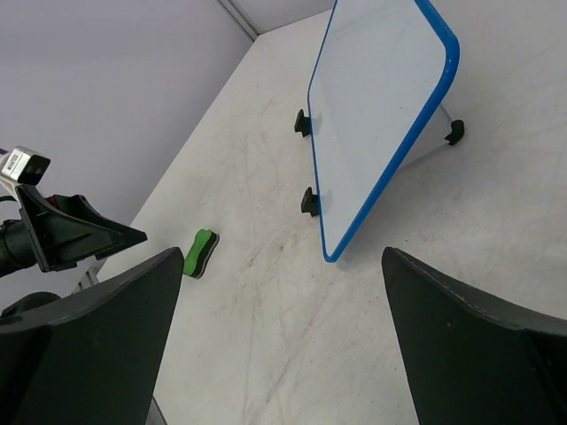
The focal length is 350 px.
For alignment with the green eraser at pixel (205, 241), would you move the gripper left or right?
left

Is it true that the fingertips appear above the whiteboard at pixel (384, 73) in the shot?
no

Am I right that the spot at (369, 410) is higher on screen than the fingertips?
no

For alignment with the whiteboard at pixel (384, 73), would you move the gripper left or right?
right

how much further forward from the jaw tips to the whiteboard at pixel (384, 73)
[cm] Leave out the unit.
16.1

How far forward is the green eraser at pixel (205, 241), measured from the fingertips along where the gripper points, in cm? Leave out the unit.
21.0

